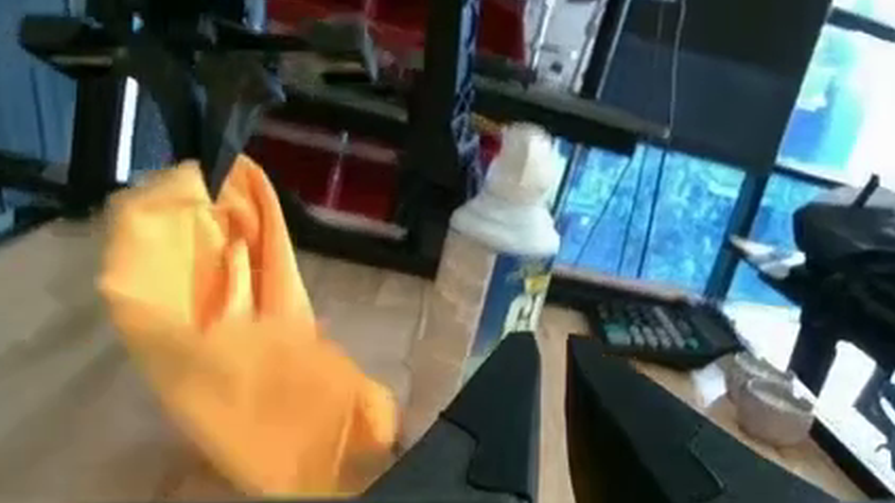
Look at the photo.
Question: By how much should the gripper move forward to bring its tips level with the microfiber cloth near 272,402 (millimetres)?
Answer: The microfiber cloth near 272,402 is 190 millimetres ahead.

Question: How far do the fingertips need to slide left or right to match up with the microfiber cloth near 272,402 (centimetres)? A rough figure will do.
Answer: 12 centimetres to the left, more or less.

